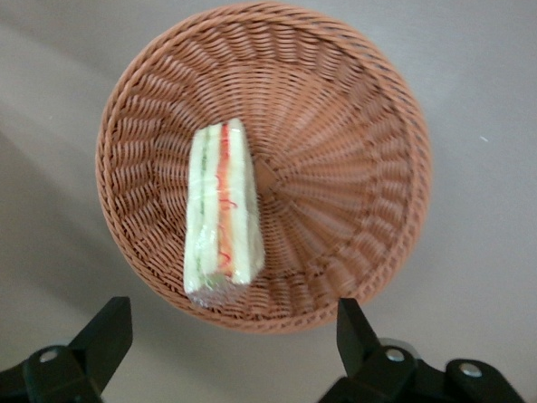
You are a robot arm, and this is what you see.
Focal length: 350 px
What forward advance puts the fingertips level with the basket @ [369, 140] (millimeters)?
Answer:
~173 mm
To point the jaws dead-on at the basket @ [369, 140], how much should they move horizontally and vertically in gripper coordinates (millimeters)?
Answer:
right 111 mm, up 70 mm
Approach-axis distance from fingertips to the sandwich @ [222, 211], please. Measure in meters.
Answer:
~0.116 m
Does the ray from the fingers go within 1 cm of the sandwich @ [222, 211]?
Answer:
no
